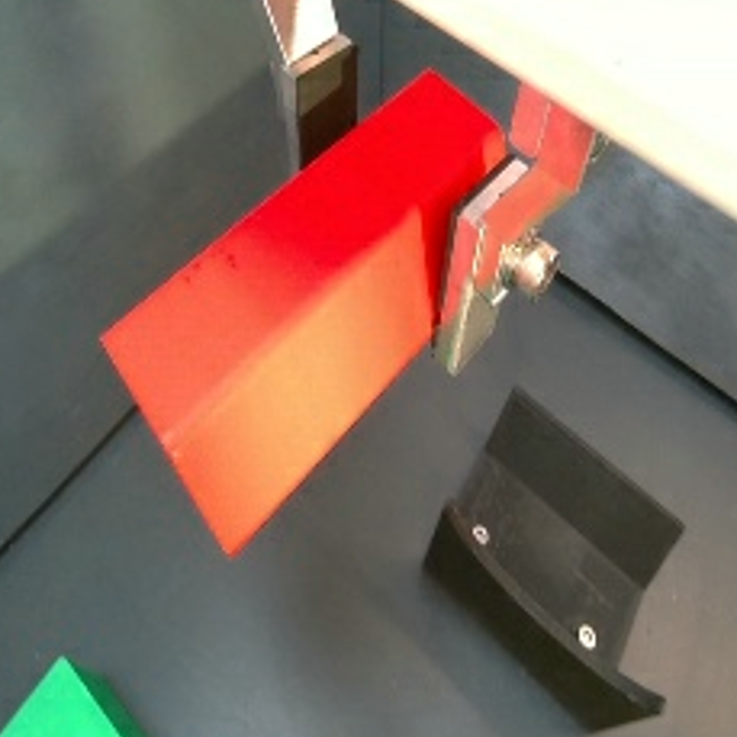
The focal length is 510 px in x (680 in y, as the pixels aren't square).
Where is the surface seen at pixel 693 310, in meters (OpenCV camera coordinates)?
(0.250, -0.034, 0.392)

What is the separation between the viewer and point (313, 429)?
5.09 inches

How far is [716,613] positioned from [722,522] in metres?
0.051

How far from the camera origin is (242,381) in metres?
0.108

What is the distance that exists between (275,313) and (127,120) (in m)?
0.296

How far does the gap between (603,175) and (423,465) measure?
9.15 inches

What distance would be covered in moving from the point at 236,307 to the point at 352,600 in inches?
9.26

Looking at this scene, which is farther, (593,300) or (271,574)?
(593,300)

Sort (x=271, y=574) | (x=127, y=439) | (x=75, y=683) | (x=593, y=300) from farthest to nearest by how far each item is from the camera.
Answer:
1. (x=593, y=300)
2. (x=127, y=439)
3. (x=271, y=574)
4. (x=75, y=683)

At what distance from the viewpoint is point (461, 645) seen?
30.9 cm

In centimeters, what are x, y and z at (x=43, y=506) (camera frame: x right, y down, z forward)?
(-21.7, 6.9, 32.8)

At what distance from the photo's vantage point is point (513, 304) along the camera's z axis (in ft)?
1.392

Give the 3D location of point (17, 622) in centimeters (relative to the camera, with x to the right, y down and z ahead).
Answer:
(-21.4, 11.6, 29.8)

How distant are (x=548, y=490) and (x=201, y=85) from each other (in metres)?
0.332

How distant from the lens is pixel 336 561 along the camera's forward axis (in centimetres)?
32.6

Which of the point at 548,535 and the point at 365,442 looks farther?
the point at 365,442

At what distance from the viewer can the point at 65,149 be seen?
0.320 metres

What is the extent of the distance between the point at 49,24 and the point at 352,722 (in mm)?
372

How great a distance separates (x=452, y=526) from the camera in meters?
0.271

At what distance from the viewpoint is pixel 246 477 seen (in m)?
0.118

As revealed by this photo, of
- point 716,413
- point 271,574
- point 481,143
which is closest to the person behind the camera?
point 481,143

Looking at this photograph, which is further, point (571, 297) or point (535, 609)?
point (571, 297)

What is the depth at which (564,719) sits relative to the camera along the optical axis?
0.296 metres
